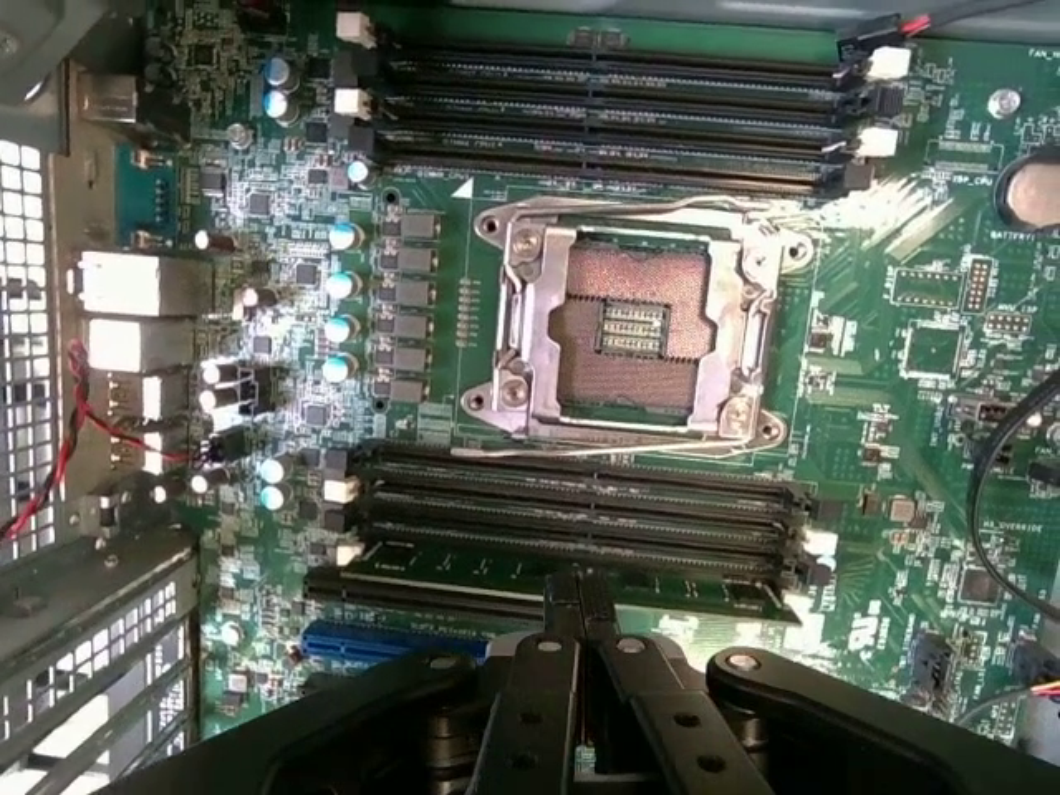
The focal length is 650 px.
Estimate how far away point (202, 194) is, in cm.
20.8
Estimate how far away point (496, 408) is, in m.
0.20
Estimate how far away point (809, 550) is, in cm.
19.4
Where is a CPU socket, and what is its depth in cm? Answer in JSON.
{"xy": [635, 322], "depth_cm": 20.1}
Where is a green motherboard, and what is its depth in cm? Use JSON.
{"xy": [918, 322], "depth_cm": 19.5}
